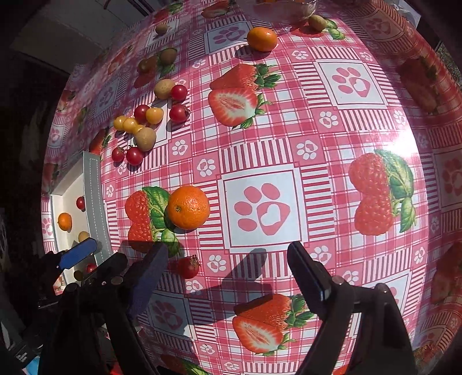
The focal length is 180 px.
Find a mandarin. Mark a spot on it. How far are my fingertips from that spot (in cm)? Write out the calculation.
Where the fingertips would meet: at (228, 245), depth ≈ 12.9 cm
Mandarin: at (189, 207), depth ≈ 14.2 cm
Forward = object depth − fingertip depth = 14.2 − 12.9 = 1.3 cm
Right of the fingertips ≈ -3.1 cm
Down from the fingertips ≈ -2.8 cm
Straight-line distance = √(forward² + right² + down²) = √(1.3² + (-3.1)² + (-2.8)²) = 4.4 cm
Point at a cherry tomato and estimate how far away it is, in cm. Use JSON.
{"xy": [188, 267], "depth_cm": 15.5}
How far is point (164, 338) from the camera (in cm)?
18.1
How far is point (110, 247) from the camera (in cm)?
21.2
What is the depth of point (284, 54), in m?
0.152
